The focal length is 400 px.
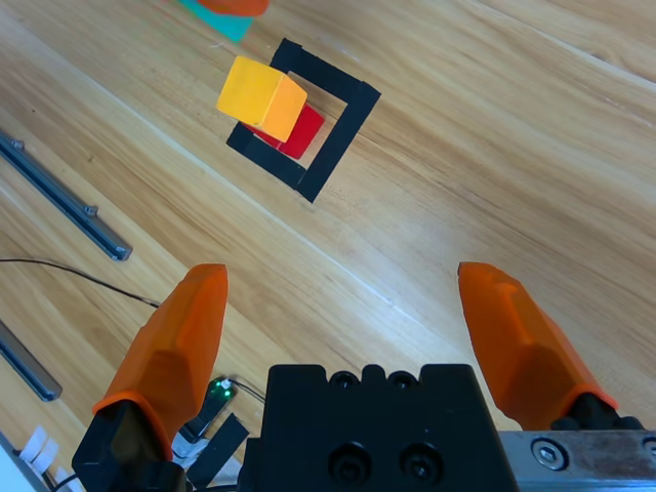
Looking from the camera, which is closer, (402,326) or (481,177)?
(481,177)

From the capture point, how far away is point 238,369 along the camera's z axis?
365mm

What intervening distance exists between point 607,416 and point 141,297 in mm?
402

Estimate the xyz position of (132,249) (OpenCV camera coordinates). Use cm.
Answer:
(-19.7, -0.5, 40.3)

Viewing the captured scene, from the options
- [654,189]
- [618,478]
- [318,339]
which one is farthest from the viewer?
[318,339]

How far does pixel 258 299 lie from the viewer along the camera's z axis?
356 mm

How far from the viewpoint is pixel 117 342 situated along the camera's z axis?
414mm

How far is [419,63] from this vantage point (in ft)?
0.992

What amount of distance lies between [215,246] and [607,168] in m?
0.311

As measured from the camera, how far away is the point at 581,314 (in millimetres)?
271

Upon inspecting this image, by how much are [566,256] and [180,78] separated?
36.2 cm

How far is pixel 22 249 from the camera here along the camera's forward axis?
0.459 m

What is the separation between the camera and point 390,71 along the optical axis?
310 mm

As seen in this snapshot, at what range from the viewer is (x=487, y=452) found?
0.067 meters

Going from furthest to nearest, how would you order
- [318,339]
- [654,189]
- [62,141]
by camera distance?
[62,141], [318,339], [654,189]

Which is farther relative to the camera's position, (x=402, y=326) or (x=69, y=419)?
(x=69, y=419)

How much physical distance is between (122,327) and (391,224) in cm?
29.5

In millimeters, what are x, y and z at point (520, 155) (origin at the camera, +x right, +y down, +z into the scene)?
(135, -70, 281)

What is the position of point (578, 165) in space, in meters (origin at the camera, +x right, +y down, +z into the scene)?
(0.170, -0.060, 0.269)

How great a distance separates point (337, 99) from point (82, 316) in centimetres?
35.0

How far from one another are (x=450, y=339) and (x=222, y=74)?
30.1cm

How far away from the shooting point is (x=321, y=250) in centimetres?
33.4

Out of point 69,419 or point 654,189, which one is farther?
point 69,419
